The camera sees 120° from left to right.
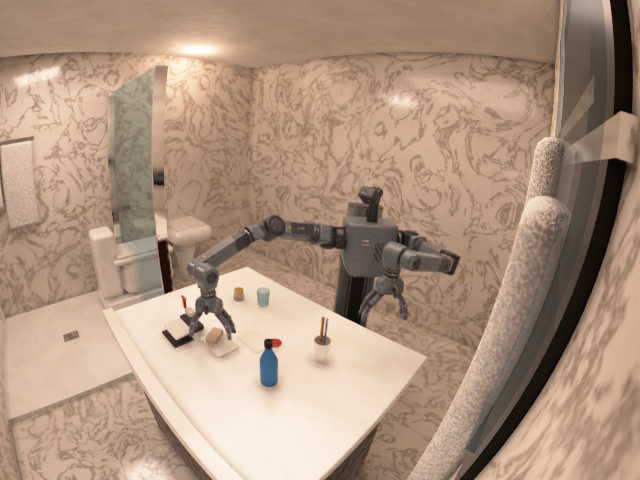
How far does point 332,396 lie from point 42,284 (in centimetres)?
331.3

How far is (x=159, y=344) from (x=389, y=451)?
150.4cm

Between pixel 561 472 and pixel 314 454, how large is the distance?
0.839 m

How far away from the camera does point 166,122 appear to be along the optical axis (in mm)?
3055

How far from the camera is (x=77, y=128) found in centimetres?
226.9

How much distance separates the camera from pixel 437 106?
237.6 centimetres

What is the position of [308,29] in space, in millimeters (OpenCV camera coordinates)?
(-94, -1718, 2091)

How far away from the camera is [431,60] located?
2.285m

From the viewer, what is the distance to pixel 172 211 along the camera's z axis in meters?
3.471

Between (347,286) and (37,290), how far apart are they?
3.254m

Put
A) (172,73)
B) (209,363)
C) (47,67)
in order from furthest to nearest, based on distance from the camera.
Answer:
(172,73), (47,67), (209,363)

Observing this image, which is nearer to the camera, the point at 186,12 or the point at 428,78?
the point at 186,12

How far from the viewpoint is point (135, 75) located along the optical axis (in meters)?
2.560

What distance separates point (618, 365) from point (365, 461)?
6.231 feet

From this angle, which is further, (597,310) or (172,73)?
(172,73)

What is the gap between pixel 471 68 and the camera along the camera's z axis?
2084 millimetres

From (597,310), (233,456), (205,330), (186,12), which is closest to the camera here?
(597,310)

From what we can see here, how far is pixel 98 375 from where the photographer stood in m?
1.756

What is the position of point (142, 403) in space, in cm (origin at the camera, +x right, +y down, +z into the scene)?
(-124.9, 115.1, 168.9)

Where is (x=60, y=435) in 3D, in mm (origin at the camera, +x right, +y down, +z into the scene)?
(-1709, 1287, 1196)

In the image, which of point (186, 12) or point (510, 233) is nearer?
point (186, 12)

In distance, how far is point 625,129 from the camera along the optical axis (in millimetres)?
146

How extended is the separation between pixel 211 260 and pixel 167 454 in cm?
132.7
